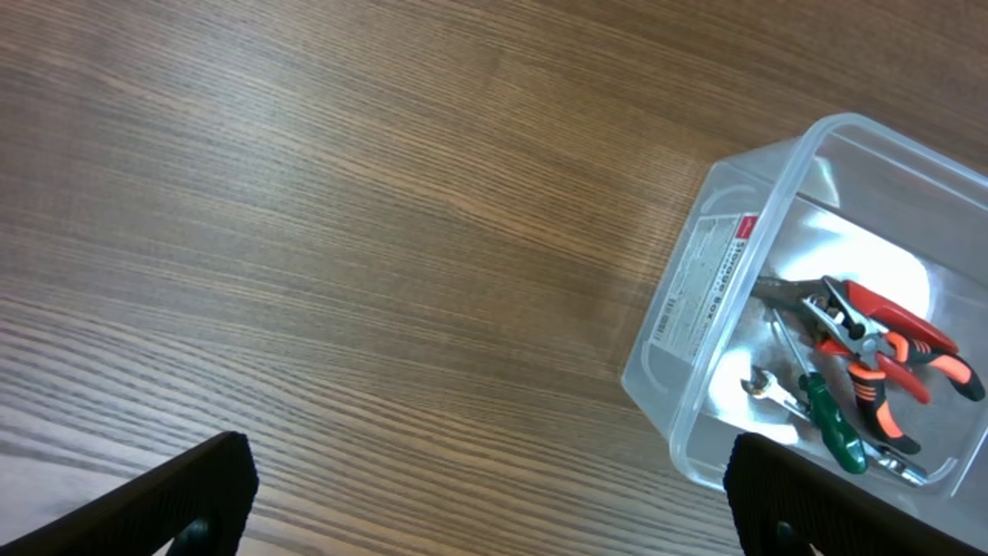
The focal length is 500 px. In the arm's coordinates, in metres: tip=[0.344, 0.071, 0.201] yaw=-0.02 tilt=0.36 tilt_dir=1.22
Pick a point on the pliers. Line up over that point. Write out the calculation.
Pliers: pixel (876, 334)
Going straight down, the gripper lands at: (451, 292)
Offset right in the image ≈ 0.280 m
Offset up in the image ≈ -0.027 m
Image right, in the arm's axes = (cos(yaw), sin(yaw)) = (cos(-0.02), sin(-0.02)) = (1.000, -0.020)
Image up, in the arm's axes = (-sin(yaw), cos(yaw)) = (0.020, 1.000)
Move = offset right · image right + offset up · image up = 0.280 · (1.000, -0.020) + (-0.027) · (0.020, 1.000) = (0.279, -0.033) m
Target = tip + move = (0.344, 0.071) + (0.279, -0.033) = (0.623, 0.038) m
Distance to move = √(0.279² + (-0.033)²) = 0.281 m
Already lined up (within 0.02 m)? 0.281 ≥ 0.02, so no
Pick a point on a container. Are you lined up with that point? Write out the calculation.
Container: pixel (842, 203)
Going straight down, the gripper lands at: (451, 292)
Offset right in the image ≈ 0.263 m
Offset up in the image ≈ 0.059 m
Image right, in the arm's axes = (cos(yaw), sin(yaw)) = (cos(-0.02), sin(-0.02)) = (1.000, -0.020)
Image up, in the arm's axes = (-sin(yaw), cos(yaw)) = (0.020, 1.000)
Move = offset right · image right + offset up · image up = 0.263 · (1.000, -0.020) + 0.059 · (0.020, 1.000) = (0.264, 0.054) m
Target = tip + move = (0.344, 0.071) + (0.264, 0.054) = (0.608, 0.125) m
Distance to move = √(0.264² + 0.054²) = 0.269 m
Lined up (within 0.02 m)? 0.269 ≥ 0.02, so no
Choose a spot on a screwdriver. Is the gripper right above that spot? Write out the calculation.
Screwdriver: pixel (842, 440)
Going straight down, the gripper lands at: (451, 292)
Offset right in the image ≈ 0.258 m
Offset up in the image ≈ -0.098 m
Image right, in the arm's axes = (cos(yaw), sin(yaw)) = (cos(-0.02), sin(-0.02)) = (1.000, -0.020)
Image up, in the arm's axes = (-sin(yaw), cos(yaw)) = (0.020, 1.000)
Move = offset right · image right + offset up · image up = 0.258 · (1.000, -0.020) + (-0.098) · (0.020, 1.000) = (0.256, -0.103) m
Target = tip + move = (0.344, 0.071) + (0.256, -0.103) = (0.600, -0.032) m
Distance to move = √(0.256² + (-0.103)²) = 0.276 m
Lined up (within 0.02 m)? 0.276 ≥ 0.02, so no
